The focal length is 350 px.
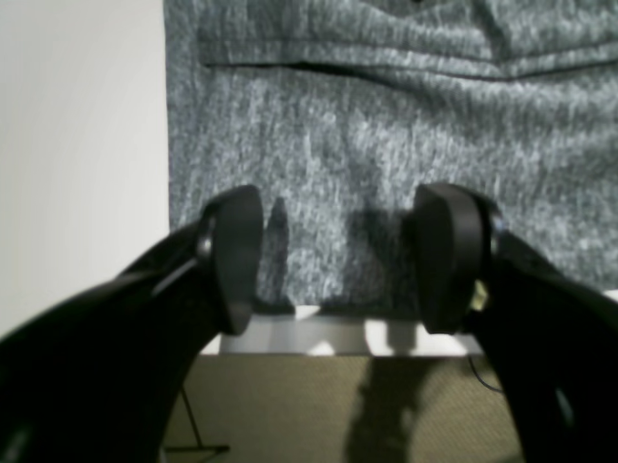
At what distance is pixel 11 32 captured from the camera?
182 millimetres

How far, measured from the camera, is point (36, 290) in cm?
17.4

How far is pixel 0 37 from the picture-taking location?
183 millimetres

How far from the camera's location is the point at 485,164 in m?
0.134

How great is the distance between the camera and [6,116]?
182 mm

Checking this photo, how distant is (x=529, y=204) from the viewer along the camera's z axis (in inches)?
5.09
